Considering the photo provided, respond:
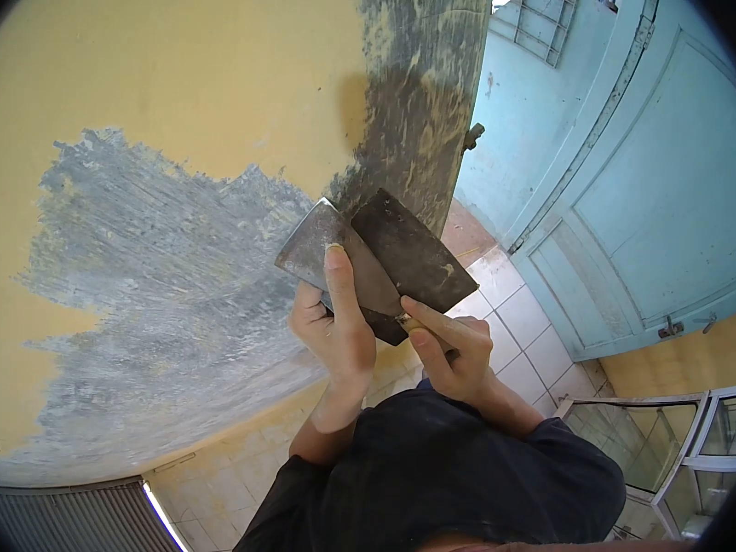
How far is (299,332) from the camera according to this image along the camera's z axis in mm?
243

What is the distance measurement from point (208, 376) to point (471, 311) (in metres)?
1.395

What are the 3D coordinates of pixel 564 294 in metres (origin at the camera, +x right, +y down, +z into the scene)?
(1.046, 0.097, 1.240)

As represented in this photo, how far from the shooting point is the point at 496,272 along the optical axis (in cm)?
159.8

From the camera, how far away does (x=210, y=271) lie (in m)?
0.206

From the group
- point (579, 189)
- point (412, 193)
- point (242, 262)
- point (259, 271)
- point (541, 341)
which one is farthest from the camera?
point (541, 341)

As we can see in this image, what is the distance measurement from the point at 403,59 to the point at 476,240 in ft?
6.528

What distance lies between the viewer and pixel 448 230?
1928mm

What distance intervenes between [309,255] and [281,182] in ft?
0.241

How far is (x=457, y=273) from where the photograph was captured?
0.868 feet

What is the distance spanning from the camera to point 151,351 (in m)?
0.234

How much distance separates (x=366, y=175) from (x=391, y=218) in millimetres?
44

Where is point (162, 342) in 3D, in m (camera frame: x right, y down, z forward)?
(-0.217, 0.071, 0.236)

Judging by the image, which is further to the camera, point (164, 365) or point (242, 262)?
point (164, 365)

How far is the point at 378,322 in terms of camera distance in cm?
27.7

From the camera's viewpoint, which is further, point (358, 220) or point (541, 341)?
point (541, 341)

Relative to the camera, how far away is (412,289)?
26.4 cm

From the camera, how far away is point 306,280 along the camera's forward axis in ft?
0.804

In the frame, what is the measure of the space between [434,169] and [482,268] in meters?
1.467

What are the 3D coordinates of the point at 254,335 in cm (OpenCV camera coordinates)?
(-15.6, 8.3, 36.3)

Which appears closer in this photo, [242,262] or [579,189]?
[242,262]

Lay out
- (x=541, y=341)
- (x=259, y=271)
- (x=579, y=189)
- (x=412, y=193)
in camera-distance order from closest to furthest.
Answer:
(x=259, y=271), (x=412, y=193), (x=579, y=189), (x=541, y=341)

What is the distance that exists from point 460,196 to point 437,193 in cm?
181.5
